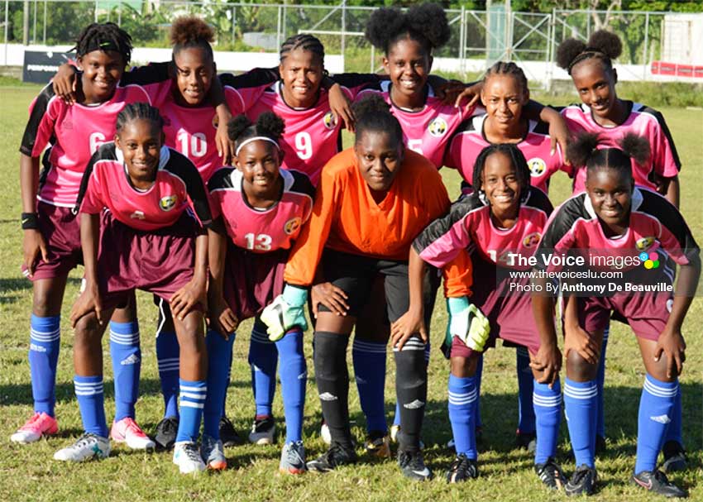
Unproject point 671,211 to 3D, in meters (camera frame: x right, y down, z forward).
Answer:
(1.40, -0.17, 4.82)

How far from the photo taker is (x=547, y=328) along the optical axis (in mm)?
4980

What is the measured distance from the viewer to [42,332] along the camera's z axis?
5.61 meters

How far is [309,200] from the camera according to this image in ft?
17.0

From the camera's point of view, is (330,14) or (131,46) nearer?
(131,46)

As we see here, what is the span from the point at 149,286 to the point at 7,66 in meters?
30.3

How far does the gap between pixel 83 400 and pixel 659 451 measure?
2723 mm

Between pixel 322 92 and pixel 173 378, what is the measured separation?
5.49 ft

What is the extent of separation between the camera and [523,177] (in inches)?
195

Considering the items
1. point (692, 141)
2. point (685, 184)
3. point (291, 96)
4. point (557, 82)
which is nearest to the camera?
point (291, 96)

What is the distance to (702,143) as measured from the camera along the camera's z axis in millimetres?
22281

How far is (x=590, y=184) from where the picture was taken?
15.5 feet

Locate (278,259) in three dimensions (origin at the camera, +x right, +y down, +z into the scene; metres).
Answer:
(-0.36, 0.04, 5.44)

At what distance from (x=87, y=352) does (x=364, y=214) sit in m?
1.49

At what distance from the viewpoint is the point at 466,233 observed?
5047mm

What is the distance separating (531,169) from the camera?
541 cm

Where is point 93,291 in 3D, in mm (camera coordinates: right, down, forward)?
(-1219, 192, 5211)

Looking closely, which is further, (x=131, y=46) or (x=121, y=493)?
(x=131, y=46)

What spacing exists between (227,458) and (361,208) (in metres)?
1.39

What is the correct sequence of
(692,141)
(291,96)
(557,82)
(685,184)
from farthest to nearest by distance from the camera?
1. (557,82)
2. (692,141)
3. (685,184)
4. (291,96)

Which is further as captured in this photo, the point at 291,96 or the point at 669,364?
the point at 291,96

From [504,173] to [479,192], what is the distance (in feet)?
0.63

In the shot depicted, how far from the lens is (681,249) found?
4.82m
